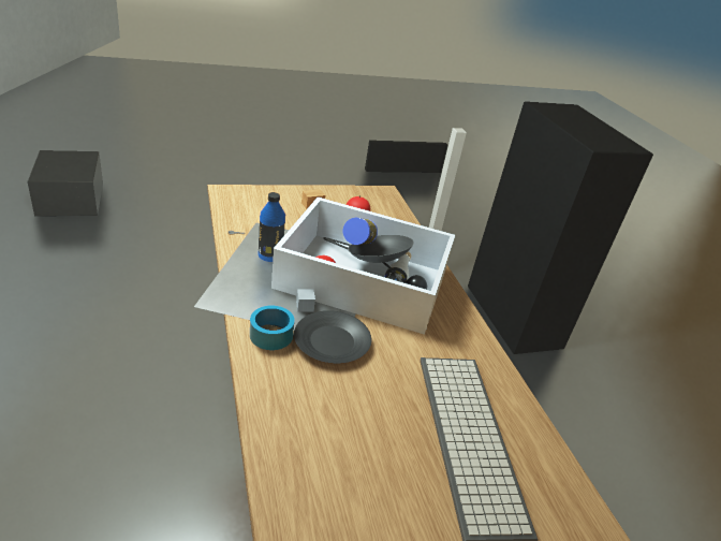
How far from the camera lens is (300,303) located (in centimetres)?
136.7

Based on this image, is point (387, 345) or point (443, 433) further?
point (387, 345)

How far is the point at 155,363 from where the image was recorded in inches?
89.18

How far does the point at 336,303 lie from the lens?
1406 mm

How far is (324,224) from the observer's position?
164.4 cm

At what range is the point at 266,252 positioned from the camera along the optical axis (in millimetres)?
1520

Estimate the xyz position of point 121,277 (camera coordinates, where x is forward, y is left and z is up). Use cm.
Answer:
(267.0, 110.1, -3.3)

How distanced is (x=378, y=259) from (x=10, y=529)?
4.343 ft

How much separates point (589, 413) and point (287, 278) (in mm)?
1589

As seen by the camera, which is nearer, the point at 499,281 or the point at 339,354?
the point at 339,354

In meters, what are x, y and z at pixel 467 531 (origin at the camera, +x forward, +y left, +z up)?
(0.952, -0.179, -0.438)

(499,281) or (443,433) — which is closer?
(443,433)

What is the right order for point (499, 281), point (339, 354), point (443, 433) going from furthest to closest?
point (499, 281), point (339, 354), point (443, 433)

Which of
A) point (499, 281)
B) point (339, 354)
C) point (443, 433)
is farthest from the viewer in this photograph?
point (499, 281)

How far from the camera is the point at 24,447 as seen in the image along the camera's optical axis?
74.49 inches

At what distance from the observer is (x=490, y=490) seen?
1022 mm

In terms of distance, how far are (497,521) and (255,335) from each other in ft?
2.005

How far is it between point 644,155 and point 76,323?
2338 mm

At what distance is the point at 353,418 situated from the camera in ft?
3.732

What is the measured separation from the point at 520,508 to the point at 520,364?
5.300 feet

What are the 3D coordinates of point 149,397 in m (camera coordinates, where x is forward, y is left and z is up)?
(2.124, 0.774, -0.468)

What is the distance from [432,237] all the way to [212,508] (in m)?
1.090

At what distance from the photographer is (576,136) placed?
2145 millimetres
